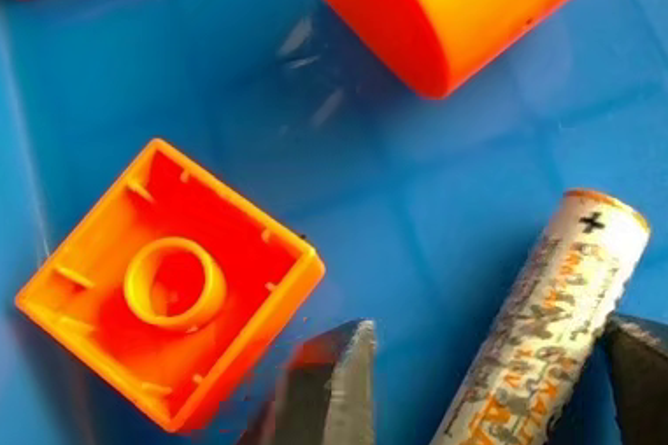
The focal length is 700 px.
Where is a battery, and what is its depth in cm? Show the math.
Location: (523, 375)
Opposite edges: (491, 331), (577, 375)
Apparent span = sqrt((577 - 491)**2 + (375 - 331)**2) = 97 px
Physical span ~ 1.3 cm
Depth = focal length * physical span / apparent span = 700 * 1.3 / 97 = 9.4 cm
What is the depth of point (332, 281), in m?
0.11
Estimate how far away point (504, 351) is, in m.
0.10
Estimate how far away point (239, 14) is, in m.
0.12
